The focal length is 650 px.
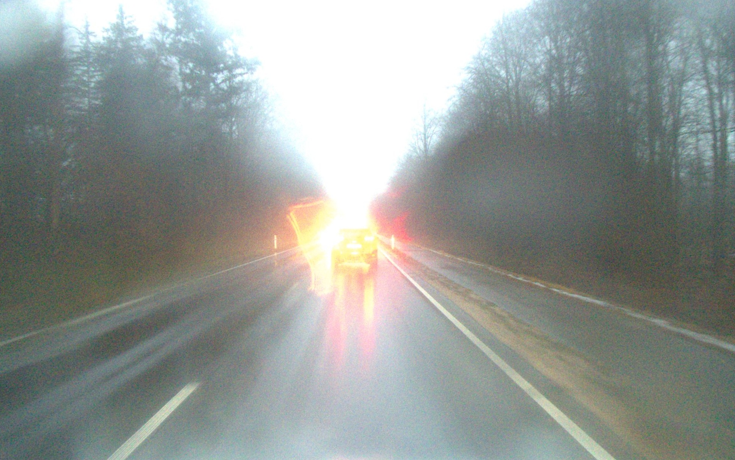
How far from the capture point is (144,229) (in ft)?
111

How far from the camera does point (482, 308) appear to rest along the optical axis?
43.6 feet

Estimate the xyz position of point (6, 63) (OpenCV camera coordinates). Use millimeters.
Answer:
(-9370, -4118, 16899)

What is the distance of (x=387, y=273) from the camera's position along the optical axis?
23.5 m

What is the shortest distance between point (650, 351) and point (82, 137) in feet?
99.4

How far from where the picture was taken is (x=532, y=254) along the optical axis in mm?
34555

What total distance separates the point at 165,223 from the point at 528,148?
68.7 ft

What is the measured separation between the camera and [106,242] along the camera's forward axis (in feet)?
114

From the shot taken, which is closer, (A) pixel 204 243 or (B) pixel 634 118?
(B) pixel 634 118

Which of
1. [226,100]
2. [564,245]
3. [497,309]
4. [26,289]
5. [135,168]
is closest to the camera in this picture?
[497,309]

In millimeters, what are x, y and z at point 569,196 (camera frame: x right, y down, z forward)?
(8608, -1353, 27845)

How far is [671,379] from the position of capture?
728cm

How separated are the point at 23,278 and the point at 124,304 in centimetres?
943

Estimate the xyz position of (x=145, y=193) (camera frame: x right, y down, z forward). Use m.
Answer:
(-11.26, -1.76, 33.13)

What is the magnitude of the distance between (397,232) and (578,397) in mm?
43078

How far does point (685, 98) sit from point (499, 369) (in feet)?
46.9

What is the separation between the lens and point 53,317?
39.4 ft

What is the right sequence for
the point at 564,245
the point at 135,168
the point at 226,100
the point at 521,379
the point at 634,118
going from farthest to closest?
the point at 226,100
the point at 135,168
the point at 564,245
the point at 634,118
the point at 521,379

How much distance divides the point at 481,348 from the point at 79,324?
6990 millimetres

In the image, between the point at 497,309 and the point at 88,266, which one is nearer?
the point at 497,309

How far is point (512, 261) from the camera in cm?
3776

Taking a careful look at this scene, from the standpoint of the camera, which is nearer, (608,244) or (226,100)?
(608,244)

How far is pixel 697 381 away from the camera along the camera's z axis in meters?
7.02
